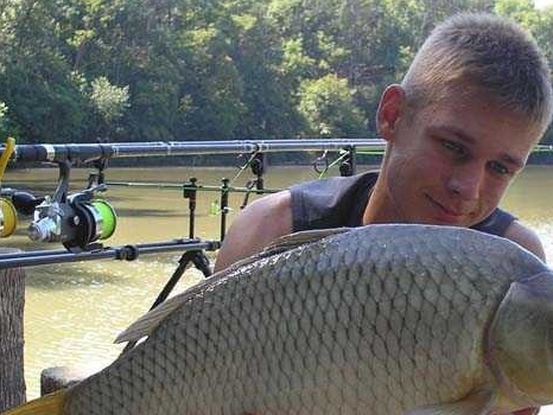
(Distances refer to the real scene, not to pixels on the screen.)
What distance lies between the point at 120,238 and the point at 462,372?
14.7m

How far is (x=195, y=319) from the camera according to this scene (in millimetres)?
1282

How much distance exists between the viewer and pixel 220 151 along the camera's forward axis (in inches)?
134

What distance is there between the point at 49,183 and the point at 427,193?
889 inches

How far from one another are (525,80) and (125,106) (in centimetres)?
3672

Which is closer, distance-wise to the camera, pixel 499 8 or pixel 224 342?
pixel 224 342

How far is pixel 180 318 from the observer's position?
1.29 meters

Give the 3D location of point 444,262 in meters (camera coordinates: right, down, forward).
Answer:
(0.20, 0.06, 1.20)

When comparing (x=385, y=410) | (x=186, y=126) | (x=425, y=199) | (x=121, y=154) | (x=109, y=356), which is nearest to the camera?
(x=385, y=410)

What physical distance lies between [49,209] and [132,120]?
3715 centimetres

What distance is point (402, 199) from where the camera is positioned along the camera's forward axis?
5.53 feet

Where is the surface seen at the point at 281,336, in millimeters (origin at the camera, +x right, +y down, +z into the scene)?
(6, 153, 1220)

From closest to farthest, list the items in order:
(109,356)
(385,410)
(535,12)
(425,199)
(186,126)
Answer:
(385,410), (425,199), (109,356), (186,126), (535,12)

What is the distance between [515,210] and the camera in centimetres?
2154

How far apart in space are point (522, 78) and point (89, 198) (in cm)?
134

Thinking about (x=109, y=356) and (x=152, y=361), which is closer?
(x=152, y=361)

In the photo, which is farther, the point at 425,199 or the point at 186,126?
the point at 186,126

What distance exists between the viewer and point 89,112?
37.3 meters

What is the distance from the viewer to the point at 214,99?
41867mm

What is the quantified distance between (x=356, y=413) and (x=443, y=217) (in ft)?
1.85

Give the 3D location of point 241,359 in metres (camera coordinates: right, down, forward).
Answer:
(-0.04, 0.18, 1.24)

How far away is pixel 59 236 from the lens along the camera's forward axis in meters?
2.55

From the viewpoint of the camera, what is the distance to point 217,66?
43.3 metres
